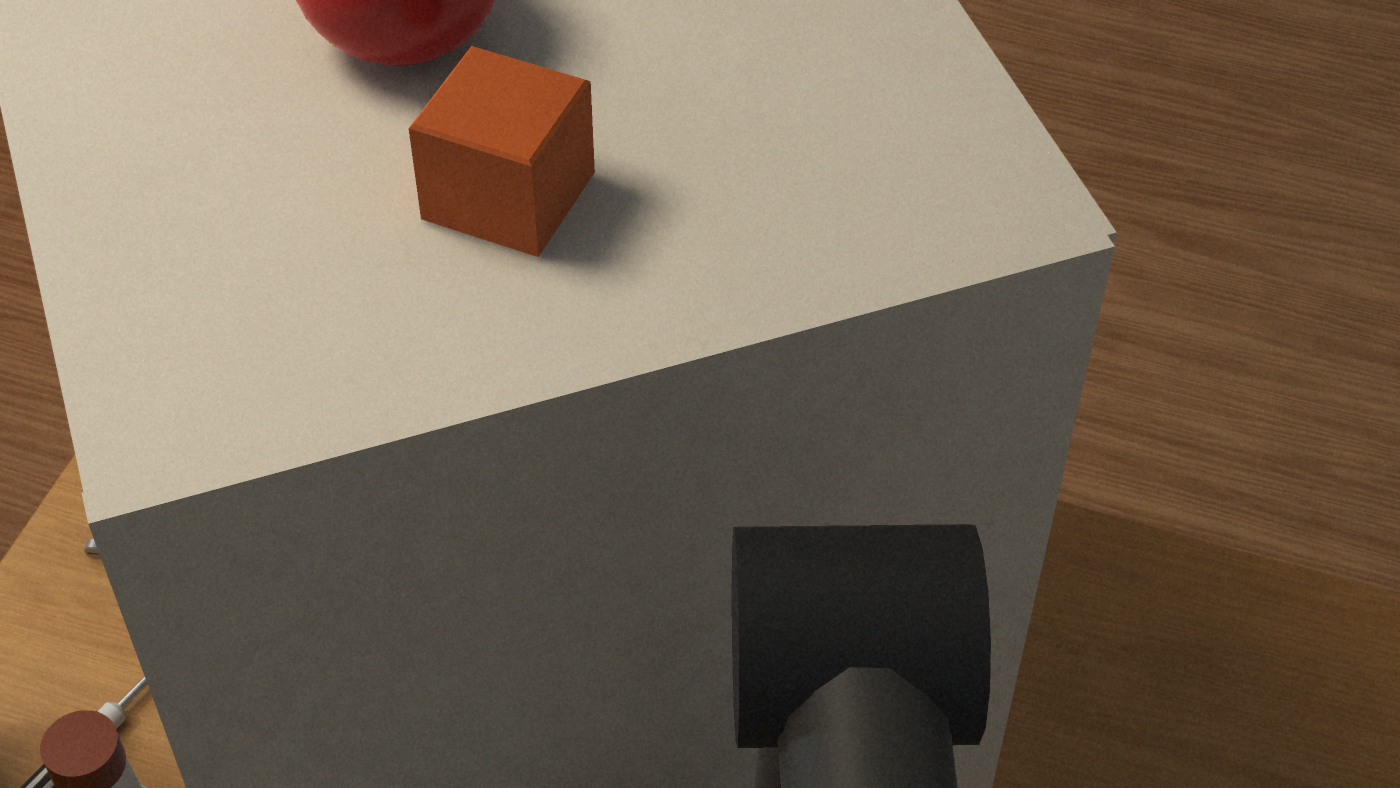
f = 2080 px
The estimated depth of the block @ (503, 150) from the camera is 59cm.
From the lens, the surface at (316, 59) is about 68cm away.
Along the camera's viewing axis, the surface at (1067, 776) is 107cm out.
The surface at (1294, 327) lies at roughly 221cm from the camera.
